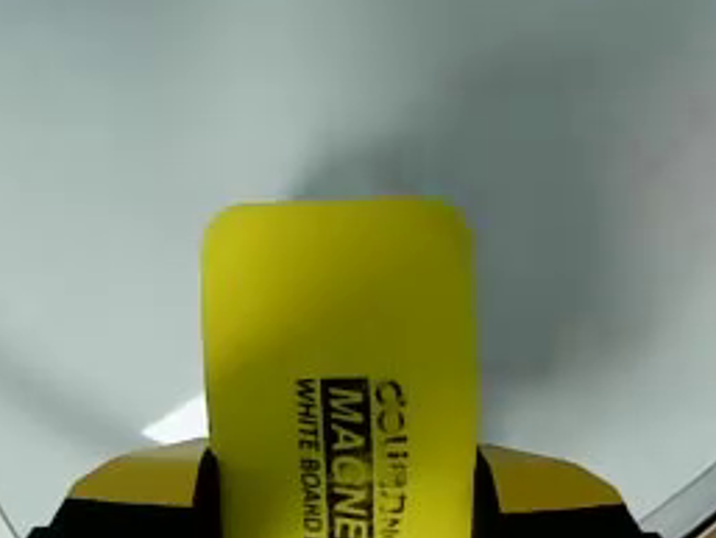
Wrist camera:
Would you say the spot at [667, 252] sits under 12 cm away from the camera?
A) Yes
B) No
B) No
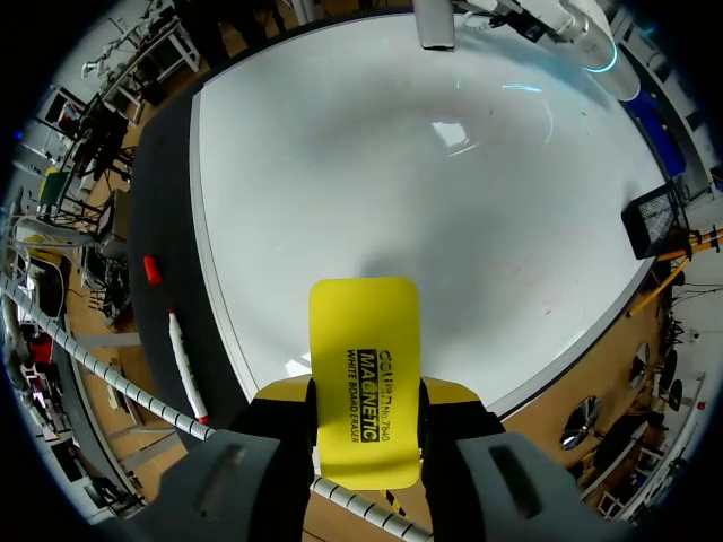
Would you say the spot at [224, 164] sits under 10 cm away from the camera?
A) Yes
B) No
B) No
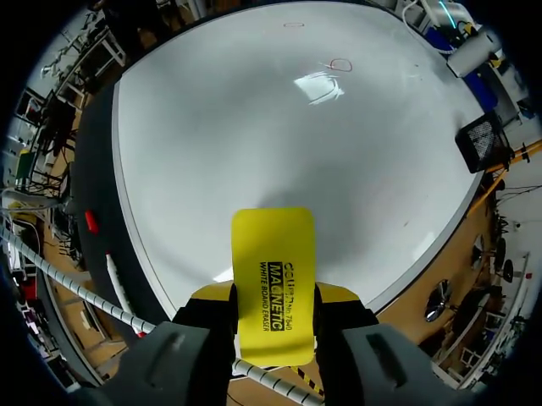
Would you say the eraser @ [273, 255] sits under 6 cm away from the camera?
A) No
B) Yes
A) No
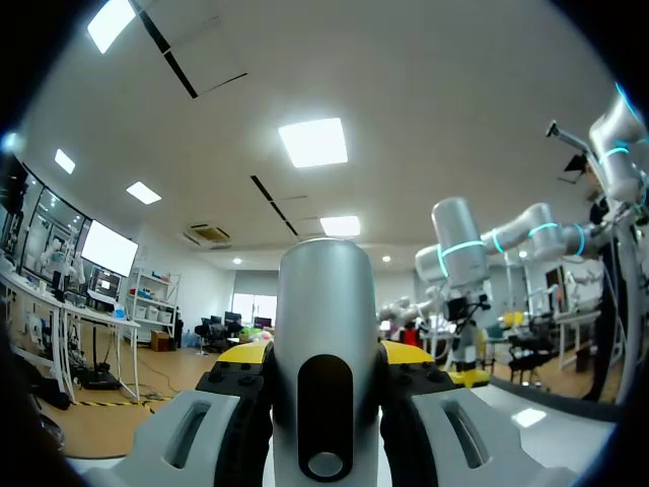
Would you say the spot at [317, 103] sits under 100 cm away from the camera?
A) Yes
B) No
B) No
